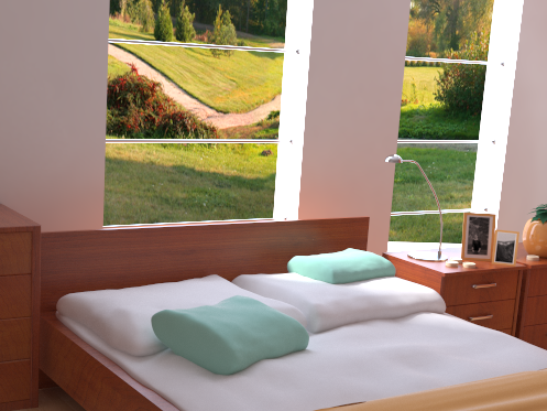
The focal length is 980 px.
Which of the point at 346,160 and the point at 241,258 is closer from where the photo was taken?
the point at 241,258

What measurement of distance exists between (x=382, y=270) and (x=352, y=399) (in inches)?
42.9

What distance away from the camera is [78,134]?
3577mm

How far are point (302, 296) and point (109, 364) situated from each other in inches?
30.8

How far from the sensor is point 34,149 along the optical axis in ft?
11.5

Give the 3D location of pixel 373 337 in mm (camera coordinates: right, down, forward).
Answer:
(332, 438, 3224)

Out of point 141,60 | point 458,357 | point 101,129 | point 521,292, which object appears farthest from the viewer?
point 141,60

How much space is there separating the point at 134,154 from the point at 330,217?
2078 mm

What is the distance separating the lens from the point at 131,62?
589 centimetres

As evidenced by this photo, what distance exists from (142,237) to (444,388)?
4.32ft

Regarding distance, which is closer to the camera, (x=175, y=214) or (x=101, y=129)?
(x=101, y=129)

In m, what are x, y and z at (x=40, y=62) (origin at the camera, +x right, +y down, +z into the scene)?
(-0.82, -0.50, 3.45)

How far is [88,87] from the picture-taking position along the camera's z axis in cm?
357

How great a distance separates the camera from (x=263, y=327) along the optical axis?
115 inches

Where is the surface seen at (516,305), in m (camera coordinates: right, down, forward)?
(0.99, 0.41, 3.98)

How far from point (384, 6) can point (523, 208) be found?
135 centimetres

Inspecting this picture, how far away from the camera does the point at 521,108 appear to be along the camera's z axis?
4780mm

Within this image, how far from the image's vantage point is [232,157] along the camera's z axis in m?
6.28

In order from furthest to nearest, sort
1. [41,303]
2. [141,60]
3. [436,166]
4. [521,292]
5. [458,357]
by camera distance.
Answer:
1. [436,166]
2. [141,60]
3. [521,292]
4. [41,303]
5. [458,357]

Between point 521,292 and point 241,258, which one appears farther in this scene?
point 521,292

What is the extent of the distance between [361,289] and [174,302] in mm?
727

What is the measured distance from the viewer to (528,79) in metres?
4.78

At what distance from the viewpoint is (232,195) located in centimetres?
632
